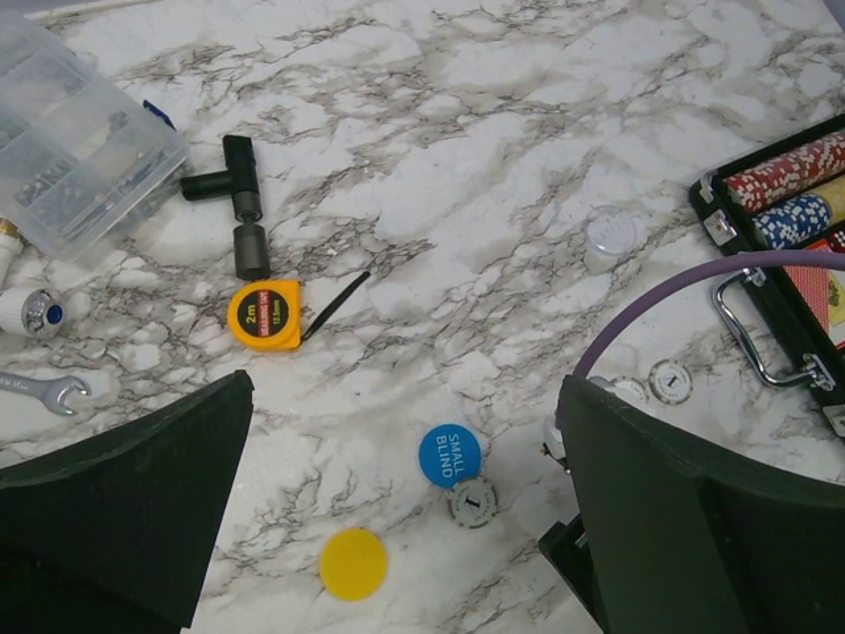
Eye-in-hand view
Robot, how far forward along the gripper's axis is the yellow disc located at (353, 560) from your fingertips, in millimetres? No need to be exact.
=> approx. 29 mm
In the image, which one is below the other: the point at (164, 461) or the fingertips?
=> the point at (164, 461)
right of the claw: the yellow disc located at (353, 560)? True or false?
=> false
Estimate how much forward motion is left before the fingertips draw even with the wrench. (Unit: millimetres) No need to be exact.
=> approx. 131 mm
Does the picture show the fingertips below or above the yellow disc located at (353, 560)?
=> above
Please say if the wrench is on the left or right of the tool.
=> left
